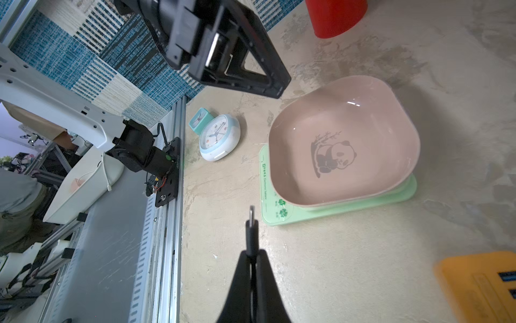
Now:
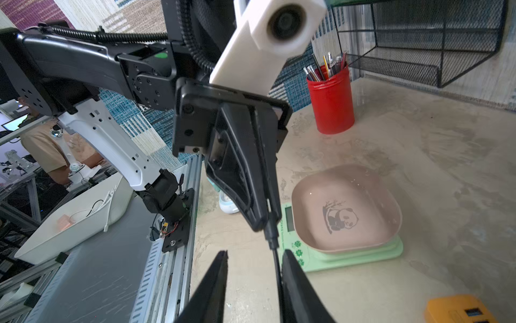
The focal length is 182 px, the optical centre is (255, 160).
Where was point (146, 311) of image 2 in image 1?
[148, 262]
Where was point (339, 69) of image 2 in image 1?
out of view
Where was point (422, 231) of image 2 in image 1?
[450, 160]
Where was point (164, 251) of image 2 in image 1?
[157, 206]
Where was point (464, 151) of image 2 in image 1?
out of view
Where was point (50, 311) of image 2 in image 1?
[82, 261]
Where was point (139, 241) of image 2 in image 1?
[137, 198]
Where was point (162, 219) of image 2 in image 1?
[151, 174]
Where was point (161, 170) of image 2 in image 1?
[125, 121]
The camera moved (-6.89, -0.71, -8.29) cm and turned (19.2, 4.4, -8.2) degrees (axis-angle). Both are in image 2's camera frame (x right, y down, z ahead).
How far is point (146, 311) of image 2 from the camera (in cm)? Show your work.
Match in image 1: (148, 262)
Lens distortion: small, but non-square pixels can throw off triangulation
Estimated depth: about 36.8 cm
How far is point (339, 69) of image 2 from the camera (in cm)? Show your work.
Match in image 1: out of view, so can't triangulate
Estimated depth: about 45.4 cm
